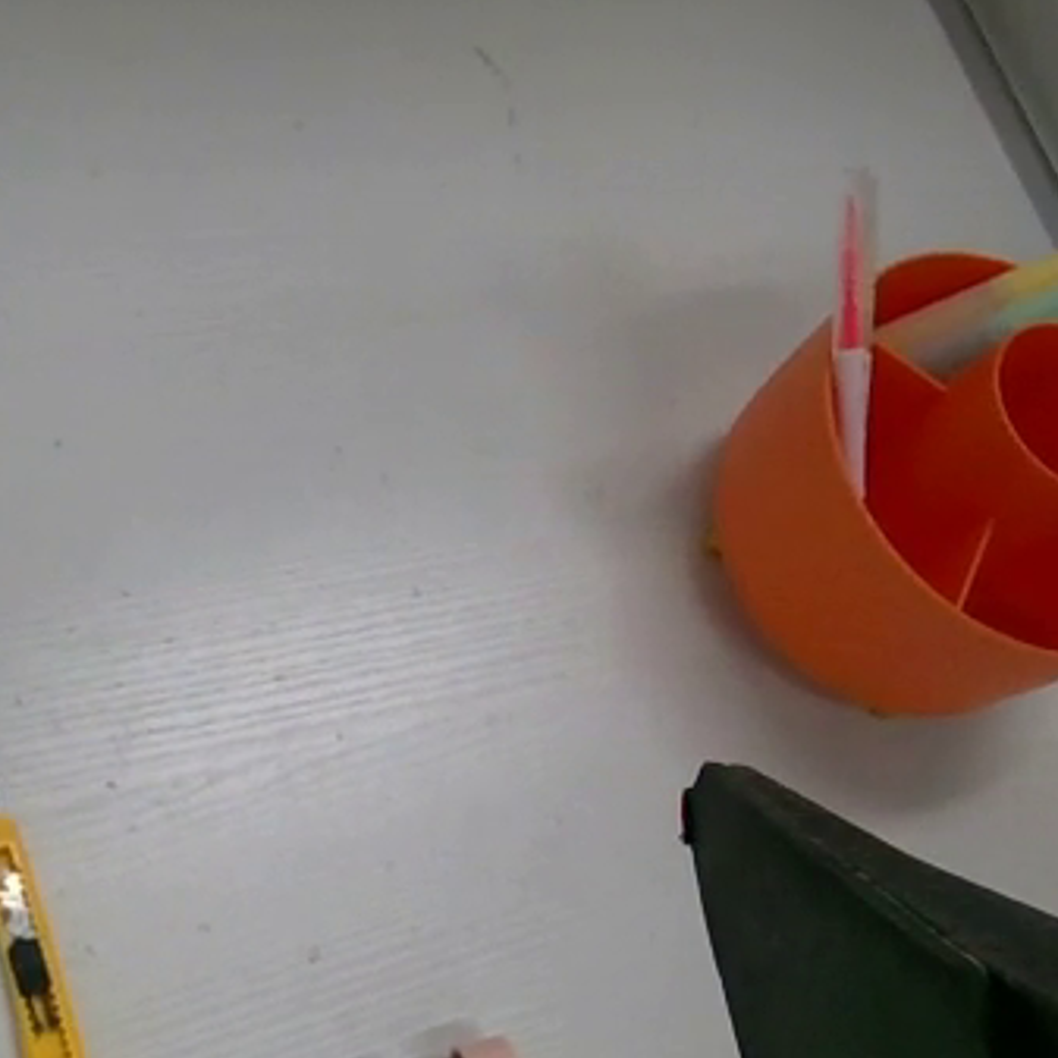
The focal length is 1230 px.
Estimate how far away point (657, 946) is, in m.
0.412
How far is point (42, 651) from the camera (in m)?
0.389
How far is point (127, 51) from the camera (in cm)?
47.3
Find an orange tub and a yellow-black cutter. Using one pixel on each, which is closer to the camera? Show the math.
Orange tub: pixel (1028, 541), depth ≈ 39.6 cm
Yellow-black cutter: pixel (51, 1037), depth ≈ 34.9 cm
Compare the depths: 34.9 < 39.6
Answer: yellow-black cutter
